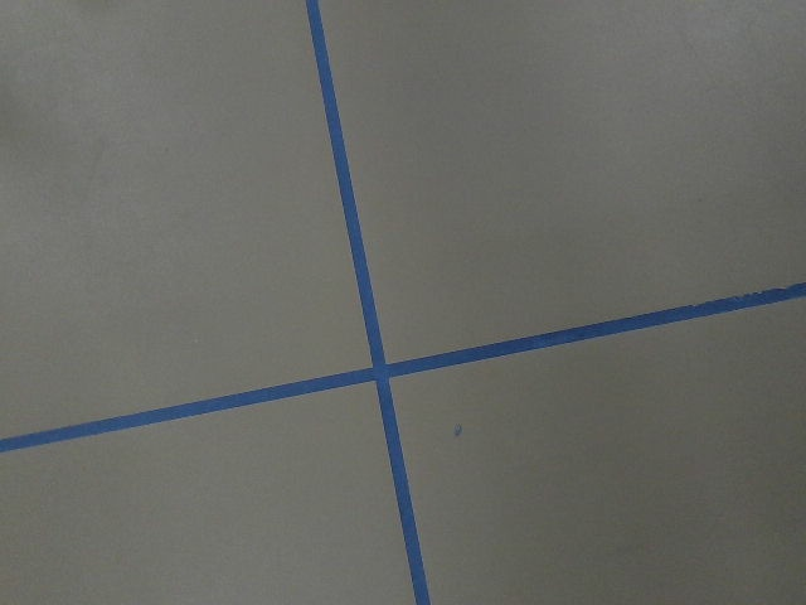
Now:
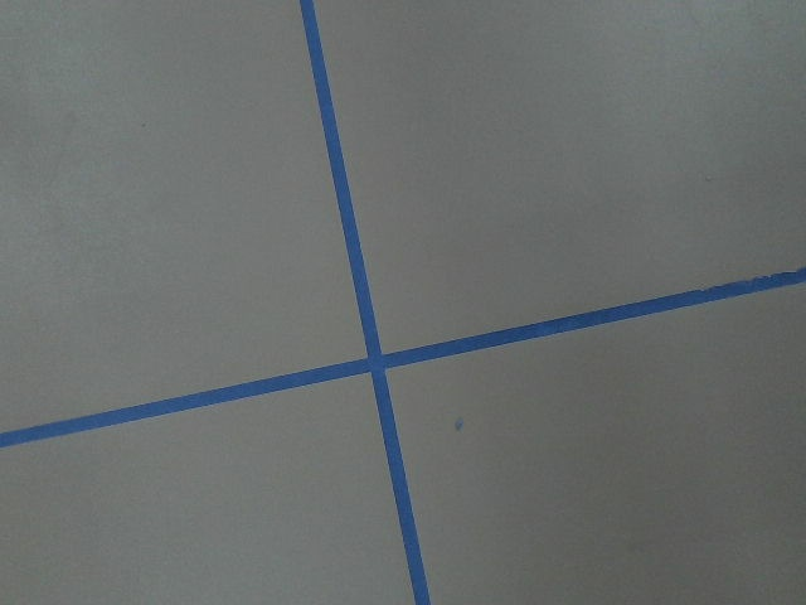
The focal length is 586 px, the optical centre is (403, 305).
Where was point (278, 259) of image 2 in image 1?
[290, 273]
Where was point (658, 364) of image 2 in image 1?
[649, 376]
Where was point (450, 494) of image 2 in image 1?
[448, 497]
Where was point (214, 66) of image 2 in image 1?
[232, 93]
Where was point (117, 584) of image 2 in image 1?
[140, 574]
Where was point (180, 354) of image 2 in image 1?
[199, 362]
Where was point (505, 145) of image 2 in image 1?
[504, 166]
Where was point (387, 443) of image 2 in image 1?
[390, 447]
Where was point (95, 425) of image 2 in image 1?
[121, 427]
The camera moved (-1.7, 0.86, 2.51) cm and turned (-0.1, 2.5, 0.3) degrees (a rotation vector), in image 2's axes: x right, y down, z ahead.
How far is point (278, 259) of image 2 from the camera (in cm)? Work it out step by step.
In image 1: (290, 273)
Lens distortion: small
Without the rotation = (290, 273) rotated by (0.1, -2.5, -0.3) degrees = (263, 272)
Shift in x = 263 - 278 = -15 px
Pixels from centre = 263 - 403 = -140 px
Depth = (focal length * move right - pixels from centre * move ahead) / shift = (586 * (-1.7) - (-140) * 2.51) / (-15) = (-996.2 - (-351.4)) / (-15) = -644.8 / (-15) = 43.0 cm
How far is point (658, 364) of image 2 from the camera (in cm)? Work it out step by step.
In image 1: (649, 376)
Lens distortion: small
Without the rotation = (649, 376) rotated by (0.1, -2.5, -0.3) degrees = (620, 373)
Shift in x = 620 - 658 = -38 px
Pixels from centre = 620 - 403 = 217 px
Depth = (focal length * move right - pixels from centre * move ahead) / shift = (586 * (-1.7) - 217 * 2.51) / (-38) = (-996.2 - 544.67) / (-38) = -1540.87 / (-38) = 40.5 cm
